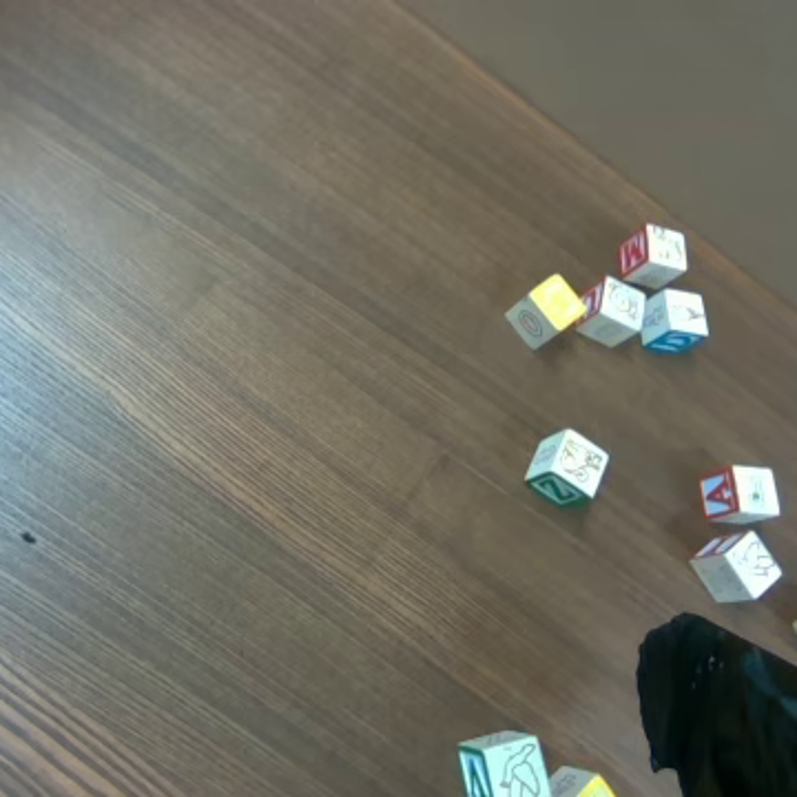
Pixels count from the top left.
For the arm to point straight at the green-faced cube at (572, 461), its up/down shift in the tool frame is 5.4 inches down.
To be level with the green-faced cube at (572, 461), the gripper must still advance 10.9 inches.
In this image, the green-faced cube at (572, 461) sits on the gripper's right.
